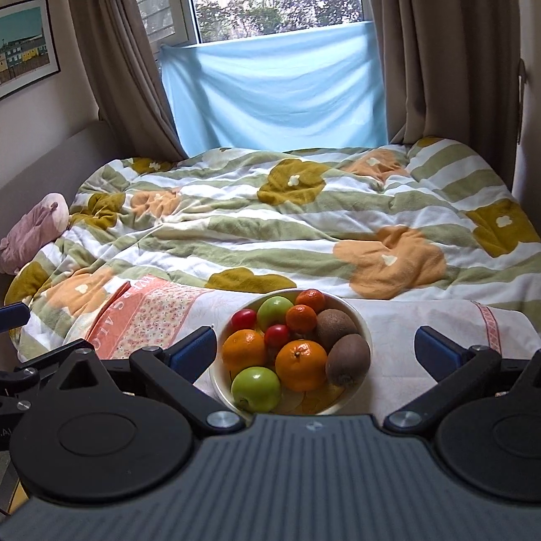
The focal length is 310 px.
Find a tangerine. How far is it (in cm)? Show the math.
Position in the image: (300, 365)
Edges: (274, 364), (325, 367)
Apparent size = √((325 - 274)² + (367 - 364)²) = 51 px
True size ≈ 5.7 cm
Depth = focal length · true size / apparent size = 310 · 5.7 / 51 = 34.6 cm
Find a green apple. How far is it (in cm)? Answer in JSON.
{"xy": [256, 385], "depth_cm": 30.7}
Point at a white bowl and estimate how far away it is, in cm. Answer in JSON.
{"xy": [219, 374], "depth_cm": 34.9}
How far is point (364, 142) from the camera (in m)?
1.480
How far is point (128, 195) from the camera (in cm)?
112.9
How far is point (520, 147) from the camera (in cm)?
108.5
